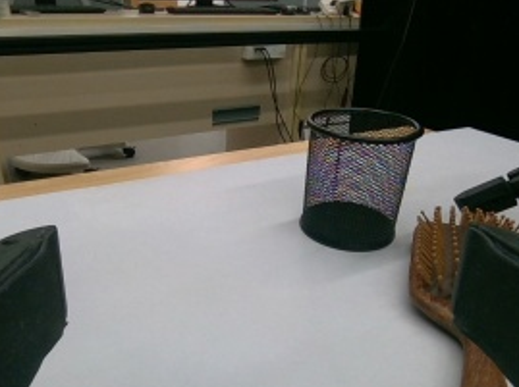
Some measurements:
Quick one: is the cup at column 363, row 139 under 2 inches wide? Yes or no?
no
